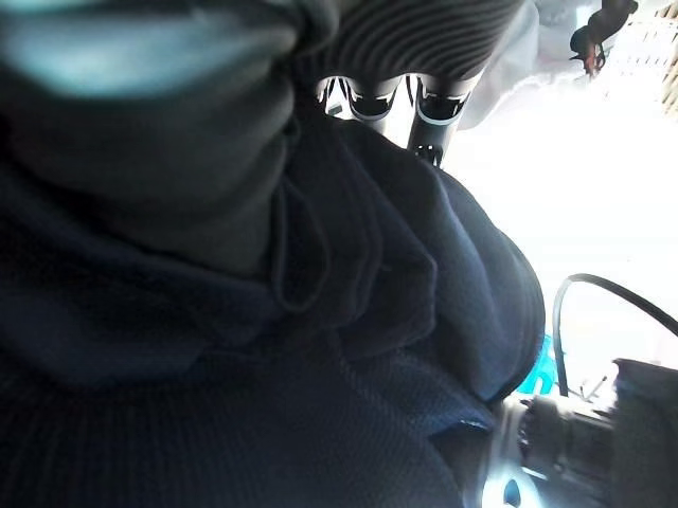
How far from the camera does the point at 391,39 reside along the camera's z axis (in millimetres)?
73

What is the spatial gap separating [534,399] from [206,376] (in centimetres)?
11.9

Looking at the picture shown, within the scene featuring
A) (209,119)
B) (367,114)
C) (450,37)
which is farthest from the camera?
(367,114)

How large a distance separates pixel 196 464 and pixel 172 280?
1.38 inches

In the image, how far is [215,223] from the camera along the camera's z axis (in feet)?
0.21

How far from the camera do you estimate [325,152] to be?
0.09m

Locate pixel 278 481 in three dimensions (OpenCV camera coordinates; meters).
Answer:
(-0.009, 0.044, 0.070)

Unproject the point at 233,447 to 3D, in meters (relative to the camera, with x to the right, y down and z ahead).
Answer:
(-0.018, 0.036, 0.069)

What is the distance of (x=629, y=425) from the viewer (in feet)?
0.32

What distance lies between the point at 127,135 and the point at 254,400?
0.06 meters

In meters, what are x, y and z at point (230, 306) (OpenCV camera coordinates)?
(-0.020, 0.008, 0.071)

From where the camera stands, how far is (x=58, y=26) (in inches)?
1.54

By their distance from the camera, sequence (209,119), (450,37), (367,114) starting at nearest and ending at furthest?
1. (209,119)
2. (450,37)
3. (367,114)

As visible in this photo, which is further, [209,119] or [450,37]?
[450,37]

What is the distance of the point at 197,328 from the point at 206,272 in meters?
0.01

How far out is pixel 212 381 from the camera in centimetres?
7.0

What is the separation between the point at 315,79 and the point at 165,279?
61 millimetres

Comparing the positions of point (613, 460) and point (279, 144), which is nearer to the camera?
point (279, 144)

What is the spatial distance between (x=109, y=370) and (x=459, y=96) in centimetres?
11.6

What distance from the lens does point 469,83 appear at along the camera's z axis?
96 millimetres

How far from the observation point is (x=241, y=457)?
0.226 feet

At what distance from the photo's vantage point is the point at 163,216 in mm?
60

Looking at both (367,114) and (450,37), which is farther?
(367,114)
